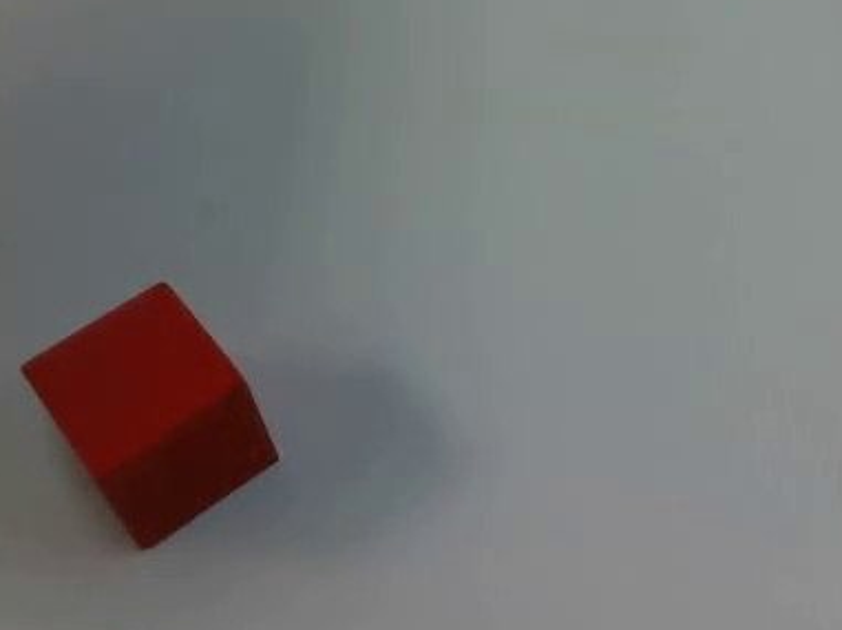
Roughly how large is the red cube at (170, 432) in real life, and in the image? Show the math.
True size ≈ 6.7 cm
Edge pixels: (96, 321), (215, 499)
Size in pixels = √((215 - 96)² + (499 - 321)²) = 214 px
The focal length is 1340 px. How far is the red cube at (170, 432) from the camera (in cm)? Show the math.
Depth = focal length · true size / size in pixels = 1340 · 6.7 / 214 = 42.0 cm
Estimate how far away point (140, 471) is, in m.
0.395
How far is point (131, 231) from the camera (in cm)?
50.5
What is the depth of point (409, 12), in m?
0.571
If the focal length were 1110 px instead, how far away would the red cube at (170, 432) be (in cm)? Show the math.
Depth = focal length · true size / size in pixels = 1110 · 6.7 / 214 = 34.8 cm
